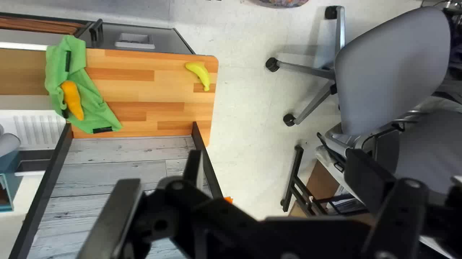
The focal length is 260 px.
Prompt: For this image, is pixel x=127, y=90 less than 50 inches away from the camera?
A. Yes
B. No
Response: A

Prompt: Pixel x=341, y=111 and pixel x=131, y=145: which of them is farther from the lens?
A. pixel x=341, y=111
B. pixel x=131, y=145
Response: A

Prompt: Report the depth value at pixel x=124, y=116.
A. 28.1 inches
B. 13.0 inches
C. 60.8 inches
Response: A

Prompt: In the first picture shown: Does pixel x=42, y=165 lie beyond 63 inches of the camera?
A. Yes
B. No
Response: B

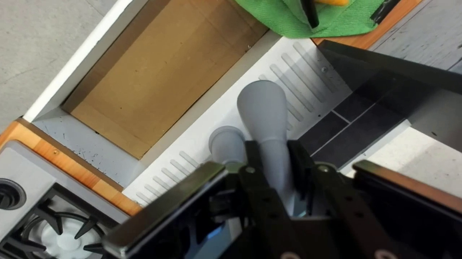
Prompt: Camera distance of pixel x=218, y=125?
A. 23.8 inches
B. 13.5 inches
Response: B

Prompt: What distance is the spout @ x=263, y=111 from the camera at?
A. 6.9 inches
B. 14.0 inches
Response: A

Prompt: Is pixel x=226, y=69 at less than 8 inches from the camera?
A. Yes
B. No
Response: B

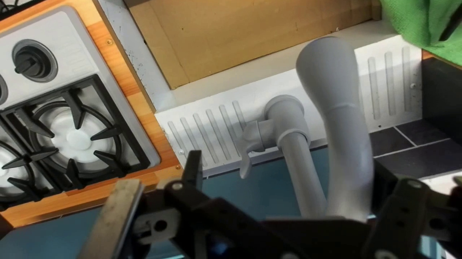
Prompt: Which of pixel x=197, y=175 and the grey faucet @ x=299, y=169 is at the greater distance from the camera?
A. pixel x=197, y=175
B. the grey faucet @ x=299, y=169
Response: B

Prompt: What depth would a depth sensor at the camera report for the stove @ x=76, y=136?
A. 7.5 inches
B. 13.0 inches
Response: B

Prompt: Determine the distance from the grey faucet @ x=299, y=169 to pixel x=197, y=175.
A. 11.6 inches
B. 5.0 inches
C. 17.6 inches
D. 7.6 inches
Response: B

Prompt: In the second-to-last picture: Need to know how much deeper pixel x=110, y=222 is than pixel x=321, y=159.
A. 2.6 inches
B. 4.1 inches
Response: A

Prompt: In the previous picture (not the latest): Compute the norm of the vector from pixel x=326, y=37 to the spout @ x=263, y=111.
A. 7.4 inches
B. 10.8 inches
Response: A

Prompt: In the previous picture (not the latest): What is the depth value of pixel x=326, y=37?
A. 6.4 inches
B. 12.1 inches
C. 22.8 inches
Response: B

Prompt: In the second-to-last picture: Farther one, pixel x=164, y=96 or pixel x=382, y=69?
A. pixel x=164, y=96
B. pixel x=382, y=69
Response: A

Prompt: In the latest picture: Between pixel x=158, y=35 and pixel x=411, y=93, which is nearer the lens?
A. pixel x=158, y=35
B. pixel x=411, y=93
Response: B

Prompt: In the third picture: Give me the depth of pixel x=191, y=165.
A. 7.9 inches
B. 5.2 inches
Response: B

